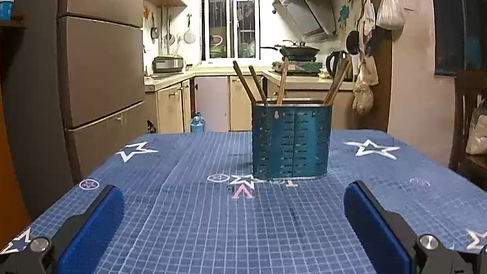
Q: How far from the camera would you say the teal perforated utensil holder is? Tell me briefly.
A: Around 47 cm.
Q: Does the teal perforated utensil holder measure less than 7 cm from side to side? Yes or no?
A: no
Q: The teal perforated utensil holder at pixel (291, 140) and the fridge at pixel (94, 34): distance? Tell me briefly.
A: Straight line: 74 cm.
